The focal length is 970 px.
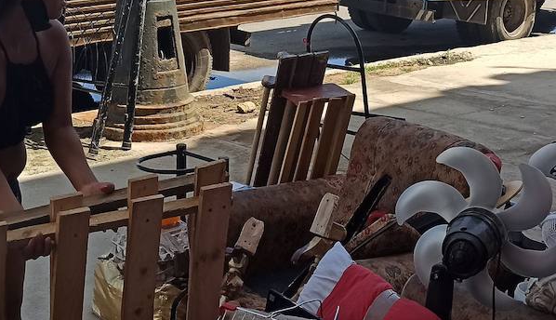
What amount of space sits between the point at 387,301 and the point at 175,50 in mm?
4909

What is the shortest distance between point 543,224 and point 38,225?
216 centimetres

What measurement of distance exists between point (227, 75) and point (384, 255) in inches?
275

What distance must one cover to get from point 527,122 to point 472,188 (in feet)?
16.5

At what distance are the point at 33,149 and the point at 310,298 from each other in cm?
410

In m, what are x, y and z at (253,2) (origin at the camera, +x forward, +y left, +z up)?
(9.63, 0.25, 1.57)

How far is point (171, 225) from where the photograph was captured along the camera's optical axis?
4783 mm

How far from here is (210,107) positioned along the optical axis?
8.60m

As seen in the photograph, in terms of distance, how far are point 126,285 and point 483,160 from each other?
1.36m

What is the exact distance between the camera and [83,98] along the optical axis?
9.77 metres

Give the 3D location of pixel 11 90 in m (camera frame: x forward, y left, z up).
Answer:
(2.94, 0.82, 0.21)

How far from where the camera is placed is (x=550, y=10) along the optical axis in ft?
59.1

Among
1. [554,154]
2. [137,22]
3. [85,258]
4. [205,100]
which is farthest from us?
[205,100]

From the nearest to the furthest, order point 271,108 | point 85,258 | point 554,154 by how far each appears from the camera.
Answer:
1. point 85,258
2. point 554,154
3. point 271,108

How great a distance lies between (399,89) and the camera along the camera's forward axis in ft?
31.2

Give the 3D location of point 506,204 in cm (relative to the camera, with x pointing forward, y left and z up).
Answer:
(476, -110, -21)

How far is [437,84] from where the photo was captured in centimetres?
983

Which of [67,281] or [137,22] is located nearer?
[67,281]

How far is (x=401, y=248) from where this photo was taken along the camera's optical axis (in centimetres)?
439

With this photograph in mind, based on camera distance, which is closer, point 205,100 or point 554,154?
point 554,154

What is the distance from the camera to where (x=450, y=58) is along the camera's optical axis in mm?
11299

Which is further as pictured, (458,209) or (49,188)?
(49,188)

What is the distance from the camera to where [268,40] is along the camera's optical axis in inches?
536
